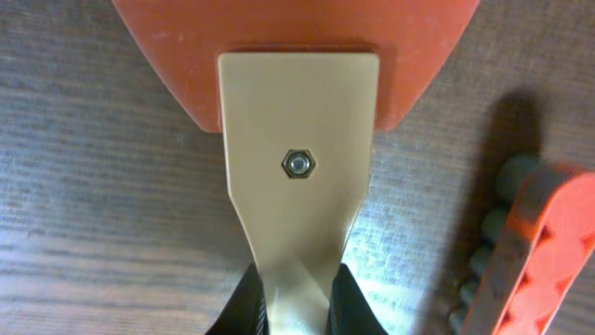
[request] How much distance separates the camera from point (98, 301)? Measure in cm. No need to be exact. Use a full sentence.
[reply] The distance between the lens and point (98, 301) is 10 centimeters.
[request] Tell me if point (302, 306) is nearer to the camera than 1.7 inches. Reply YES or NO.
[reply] NO.
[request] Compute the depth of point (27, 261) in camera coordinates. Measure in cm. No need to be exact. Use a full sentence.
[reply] Looking through the camera, point (27, 261) is about 9 centimeters away.
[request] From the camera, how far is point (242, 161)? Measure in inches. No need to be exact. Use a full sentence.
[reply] Along the camera's viewing axis, point (242, 161) is 3 inches out.
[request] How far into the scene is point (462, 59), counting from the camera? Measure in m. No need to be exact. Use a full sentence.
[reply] In this image, the depth of point (462, 59) is roughly 0.08 meters.
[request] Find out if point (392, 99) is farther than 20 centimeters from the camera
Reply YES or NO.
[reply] NO.
